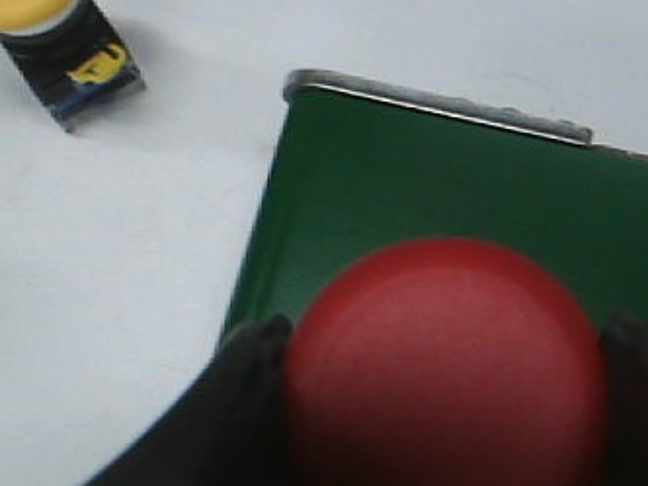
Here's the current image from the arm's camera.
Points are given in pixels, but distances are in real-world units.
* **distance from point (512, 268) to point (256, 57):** 8.8 in
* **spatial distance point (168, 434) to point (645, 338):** 2.1 in
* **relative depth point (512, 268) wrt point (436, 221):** -4.8 in
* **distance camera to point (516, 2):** 12.8 in
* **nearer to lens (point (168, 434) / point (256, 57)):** Point (168, 434)
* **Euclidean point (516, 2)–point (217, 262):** 5.3 in
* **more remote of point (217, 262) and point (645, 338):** Point (217, 262)
